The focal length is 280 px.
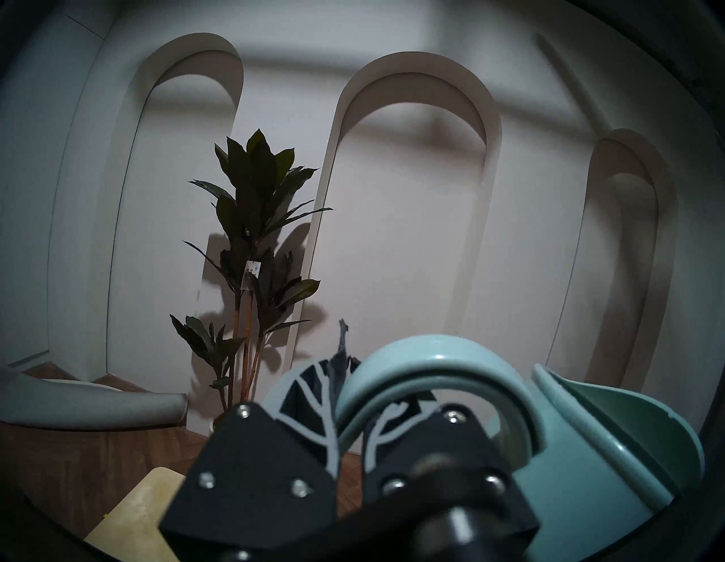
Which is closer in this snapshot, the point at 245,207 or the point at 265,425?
the point at 265,425

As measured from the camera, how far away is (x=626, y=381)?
4.945 ft

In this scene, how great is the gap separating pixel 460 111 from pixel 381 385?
1766 mm

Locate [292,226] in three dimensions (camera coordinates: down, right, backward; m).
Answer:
(-0.278, -0.341, -1.356)

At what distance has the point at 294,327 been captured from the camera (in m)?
1.499

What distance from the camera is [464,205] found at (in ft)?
4.895

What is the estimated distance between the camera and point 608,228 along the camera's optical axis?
148.5cm

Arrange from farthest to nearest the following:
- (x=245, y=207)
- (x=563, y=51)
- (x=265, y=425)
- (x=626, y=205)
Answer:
(x=626, y=205), (x=563, y=51), (x=245, y=207), (x=265, y=425)

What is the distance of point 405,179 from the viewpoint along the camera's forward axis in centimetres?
150.5

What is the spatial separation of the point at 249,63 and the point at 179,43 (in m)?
0.636

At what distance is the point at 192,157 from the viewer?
1497mm

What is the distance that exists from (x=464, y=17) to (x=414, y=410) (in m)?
1.941

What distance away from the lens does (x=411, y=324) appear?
1.556m

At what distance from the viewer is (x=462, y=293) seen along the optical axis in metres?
1.433

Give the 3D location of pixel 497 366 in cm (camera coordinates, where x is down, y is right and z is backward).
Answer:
(3.0, 4.9, -9.4)

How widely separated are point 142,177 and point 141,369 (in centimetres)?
124.2

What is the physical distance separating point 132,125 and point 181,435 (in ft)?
6.393

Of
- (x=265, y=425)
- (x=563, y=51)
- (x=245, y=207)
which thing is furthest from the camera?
(x=563, y=51)

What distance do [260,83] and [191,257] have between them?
3.382 ft

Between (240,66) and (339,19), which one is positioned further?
(240,66)

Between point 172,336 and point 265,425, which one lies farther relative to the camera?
point 172,336

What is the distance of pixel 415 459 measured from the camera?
6.6 cm

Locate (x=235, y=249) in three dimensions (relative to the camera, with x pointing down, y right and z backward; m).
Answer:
(-0.138, -0.533, -1.136)
